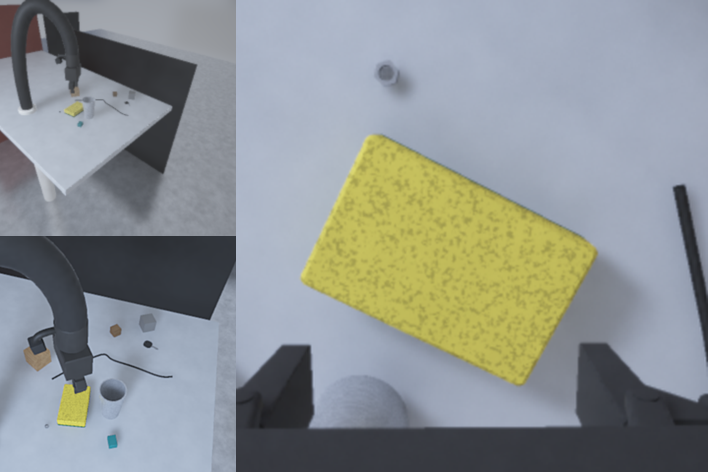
what's the real distance the sponge at (446, 261) to the nut at (378, 75)
Measure in inches. Round it. Write numbers in words. -> Three inches
the depth at the sponge at (446, 261) in inches? Round it. Write numbers in words. -> Ten inches
need distance the surface at (700, 282) to the surface at (246, 125)
Measure in inches. Round it. Write numbers in words. -> Nine inches
What's the depth of the nut at (378, 75) in this frame in inches? Round it. Write numbers in words. -> Ten inches
Looking at this photo, what's the depth of the surface at (700, 282) in inches? Round it. Write numbers in words. -> Eleven inches
Distance from the surface at (340, 236) to the surface at (264, 143) in inches? Round it. Write numbers in words. -> Two inches
